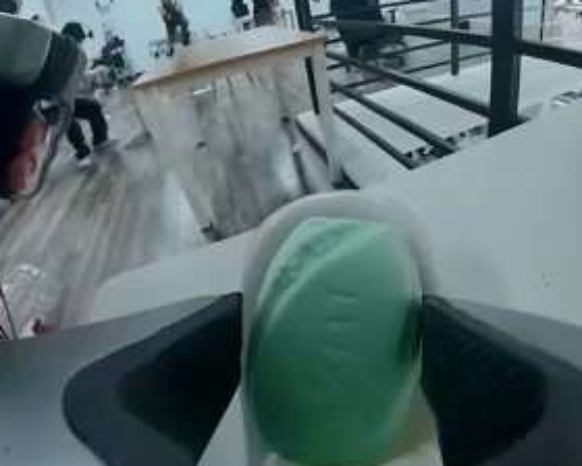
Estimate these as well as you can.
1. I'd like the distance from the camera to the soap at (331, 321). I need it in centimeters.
9.4 cm.
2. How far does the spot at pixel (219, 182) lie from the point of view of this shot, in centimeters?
211.6 cm.
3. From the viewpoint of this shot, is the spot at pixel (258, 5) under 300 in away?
Yes.
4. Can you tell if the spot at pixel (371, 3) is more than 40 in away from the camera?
Yes.
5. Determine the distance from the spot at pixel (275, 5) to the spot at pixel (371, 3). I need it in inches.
83.9 in.
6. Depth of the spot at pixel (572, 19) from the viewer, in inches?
108.7 in.
